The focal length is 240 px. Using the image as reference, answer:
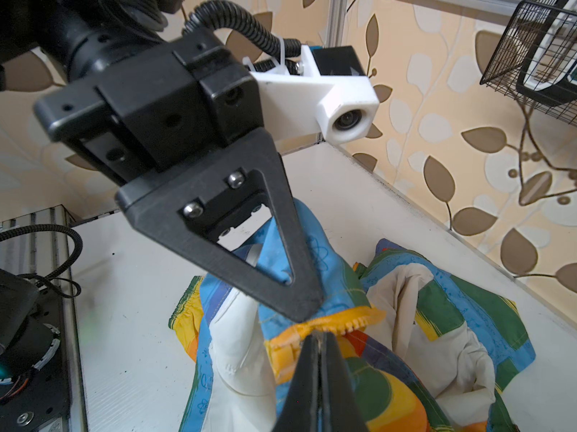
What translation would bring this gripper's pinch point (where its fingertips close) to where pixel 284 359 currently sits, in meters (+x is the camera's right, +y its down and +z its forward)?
(-0.012, 0.008, 0.009)

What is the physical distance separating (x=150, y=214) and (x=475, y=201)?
0.63 metres

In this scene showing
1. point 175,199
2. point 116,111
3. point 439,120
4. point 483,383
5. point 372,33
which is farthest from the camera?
point 372,33

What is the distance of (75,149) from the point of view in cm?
10.5

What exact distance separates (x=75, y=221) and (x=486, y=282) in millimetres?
927

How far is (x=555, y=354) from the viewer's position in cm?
37.2

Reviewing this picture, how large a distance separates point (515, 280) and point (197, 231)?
667 millimetres

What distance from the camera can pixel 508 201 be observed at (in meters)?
0.45

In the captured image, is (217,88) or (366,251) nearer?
(217,88)

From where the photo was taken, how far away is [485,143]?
0.45 m

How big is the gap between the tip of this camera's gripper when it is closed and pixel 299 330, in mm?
13

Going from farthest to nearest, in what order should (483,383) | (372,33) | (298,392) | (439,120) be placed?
(372,33) > (439,120) > (483,383) > (298,392)

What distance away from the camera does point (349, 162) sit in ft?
2.46

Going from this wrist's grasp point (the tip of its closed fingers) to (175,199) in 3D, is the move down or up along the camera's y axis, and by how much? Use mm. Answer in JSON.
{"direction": "up", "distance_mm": 55}

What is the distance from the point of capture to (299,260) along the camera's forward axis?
0.361ft

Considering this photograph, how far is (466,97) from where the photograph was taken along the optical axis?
45.1cm

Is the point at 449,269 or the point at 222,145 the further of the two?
the point at 449,269

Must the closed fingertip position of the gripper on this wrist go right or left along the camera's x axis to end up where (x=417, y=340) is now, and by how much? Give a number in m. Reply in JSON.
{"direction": "right", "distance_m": 0.198}

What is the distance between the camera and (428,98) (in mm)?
519

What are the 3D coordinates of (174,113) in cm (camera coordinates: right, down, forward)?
(-4.5, -3.9, 10.3)

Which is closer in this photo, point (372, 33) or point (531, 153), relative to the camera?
point (531, 153)

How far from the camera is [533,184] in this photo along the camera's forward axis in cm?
40.5

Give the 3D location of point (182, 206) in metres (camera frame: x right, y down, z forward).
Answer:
(-0.045, -0.004, 0.113)

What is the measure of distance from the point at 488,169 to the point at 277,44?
1.738 feet

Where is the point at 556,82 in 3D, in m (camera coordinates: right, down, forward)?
(0.318, -0.149, 0.244)

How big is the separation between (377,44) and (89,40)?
0.65 meters

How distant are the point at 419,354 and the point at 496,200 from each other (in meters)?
0.35
